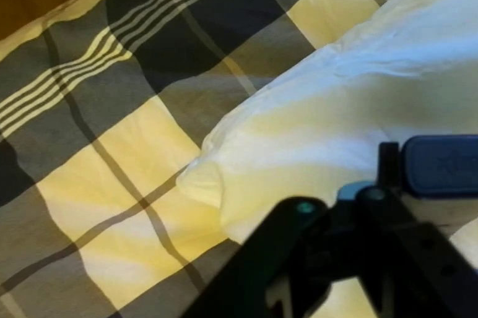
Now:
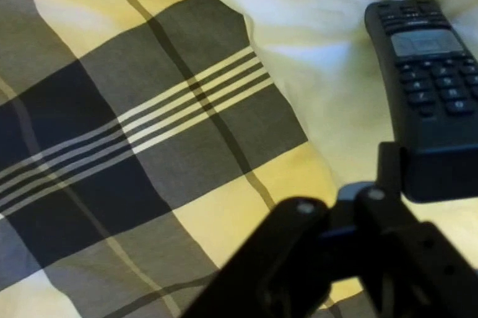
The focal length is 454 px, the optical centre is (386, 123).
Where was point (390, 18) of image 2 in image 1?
hidden
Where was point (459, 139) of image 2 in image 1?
moved
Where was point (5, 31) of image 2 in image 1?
[54, 290]
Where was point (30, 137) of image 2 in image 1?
out of view
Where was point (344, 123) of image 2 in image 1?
out of view
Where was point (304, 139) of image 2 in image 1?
out of view
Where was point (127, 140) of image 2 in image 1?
out of view
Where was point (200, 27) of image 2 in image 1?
hidden
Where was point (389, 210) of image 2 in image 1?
on the gripper
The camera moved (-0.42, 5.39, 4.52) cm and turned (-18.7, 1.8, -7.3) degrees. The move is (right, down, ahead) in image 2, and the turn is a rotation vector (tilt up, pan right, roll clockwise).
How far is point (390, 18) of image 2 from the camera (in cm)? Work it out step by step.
In image 1: hidden, so can't triangulate
Depth ≈ 26.2 cm
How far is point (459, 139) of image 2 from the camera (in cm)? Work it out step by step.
In image 1: it moved, so can't triangulate
Depth ≈ 15.5 cm
